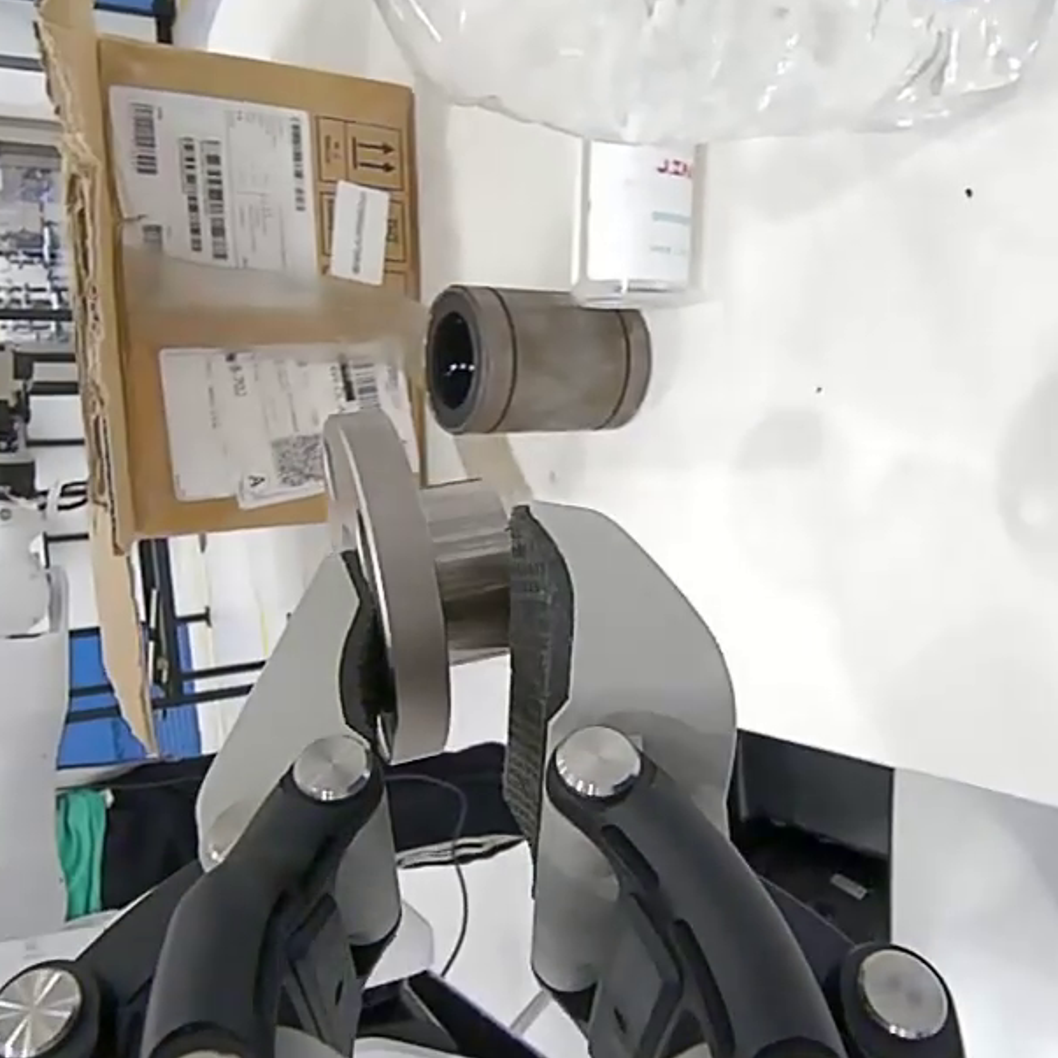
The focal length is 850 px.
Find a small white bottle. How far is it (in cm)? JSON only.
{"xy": [639, 193], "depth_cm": 26.5}
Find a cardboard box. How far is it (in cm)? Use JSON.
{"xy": [164, 200], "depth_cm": 41.2}
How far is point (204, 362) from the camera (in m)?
0.43
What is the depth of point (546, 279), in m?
0.38
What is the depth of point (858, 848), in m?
0.78
